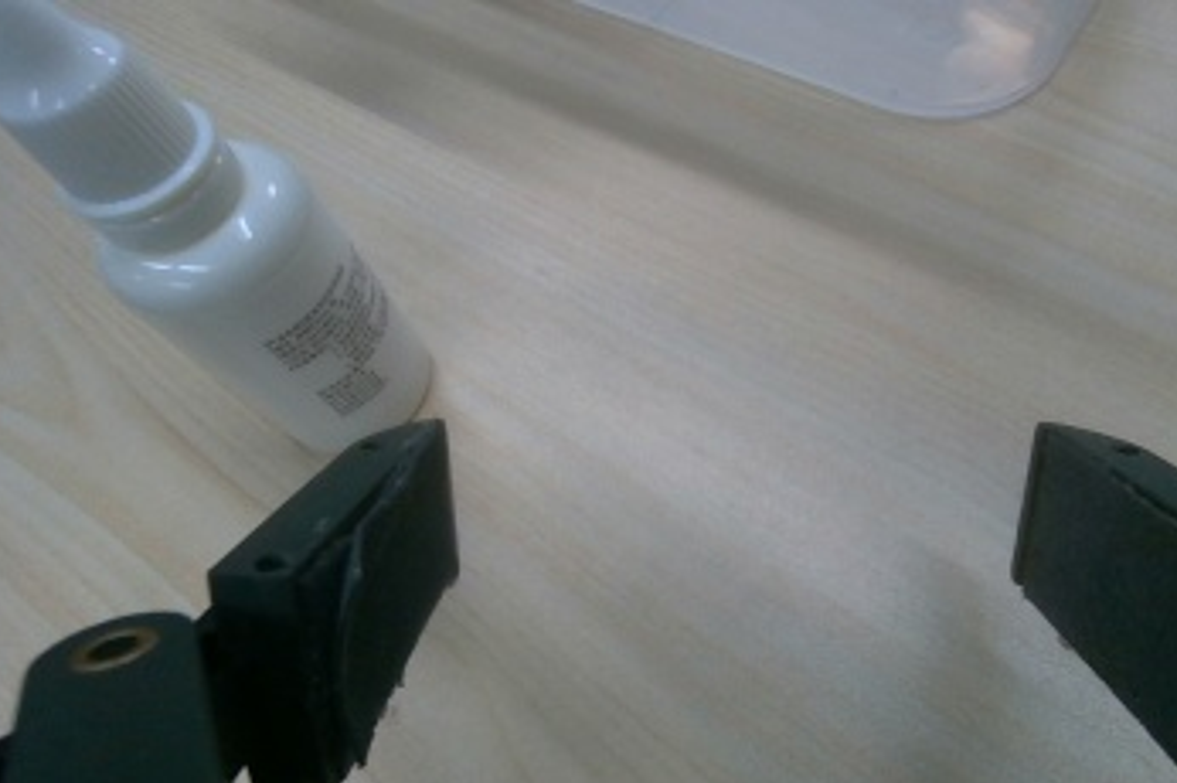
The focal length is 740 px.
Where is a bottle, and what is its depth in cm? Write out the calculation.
Location: (233, 257)
Opposite edges: (113, 289), (236, 139)
Span in pixels = √((236 − 113)² + (289 − 139)²) = 194 px
True span ≈ 2.6 cm
Distance from the camera = focal length × true span ÷ span in pixels = 740 × 2.6 ÷ 194 = 9.9 cm
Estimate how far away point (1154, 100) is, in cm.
15.8
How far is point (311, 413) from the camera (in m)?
0.124
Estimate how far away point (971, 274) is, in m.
0.143
